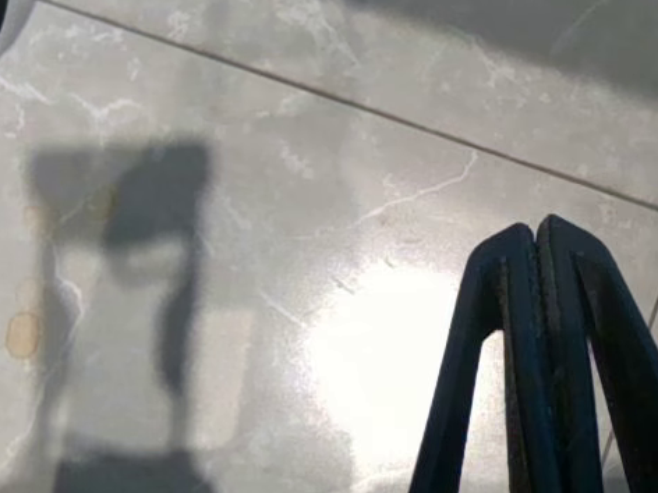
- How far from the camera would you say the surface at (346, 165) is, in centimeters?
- 66.2 centimetres.
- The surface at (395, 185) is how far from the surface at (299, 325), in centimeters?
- 12.2 centimetres.
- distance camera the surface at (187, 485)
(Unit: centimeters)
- 65.2 centimetres.
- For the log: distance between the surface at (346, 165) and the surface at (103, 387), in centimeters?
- 23.9 centimetres.
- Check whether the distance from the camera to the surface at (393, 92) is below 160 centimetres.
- Yep.
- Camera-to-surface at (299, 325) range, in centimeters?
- 65.2 centimetres.
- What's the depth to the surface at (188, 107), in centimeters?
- 69.4 centimetres.
